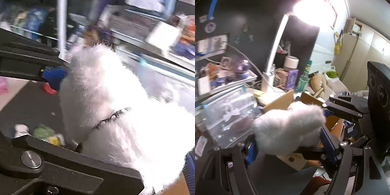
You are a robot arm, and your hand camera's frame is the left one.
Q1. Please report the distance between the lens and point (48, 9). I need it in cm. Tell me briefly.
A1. Relative to the camera, point (48, 9) sits at a depth of 46.4 cm.

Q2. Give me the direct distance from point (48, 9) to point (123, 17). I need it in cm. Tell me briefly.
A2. Measured in 3D, the distance from point (48, 9) to point (123, 17) is 20.7 cm.

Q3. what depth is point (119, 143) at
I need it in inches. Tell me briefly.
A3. The distance between the lens and point (119, 143) is 3.0 in.

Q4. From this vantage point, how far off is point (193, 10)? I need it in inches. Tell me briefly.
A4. The camera sees point (193, 10) at a depth of 17.0 in.

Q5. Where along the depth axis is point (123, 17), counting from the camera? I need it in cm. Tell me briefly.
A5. From the lens, point (123, 17) is about 39.3 cm away.

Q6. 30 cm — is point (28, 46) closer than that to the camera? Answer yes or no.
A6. yes

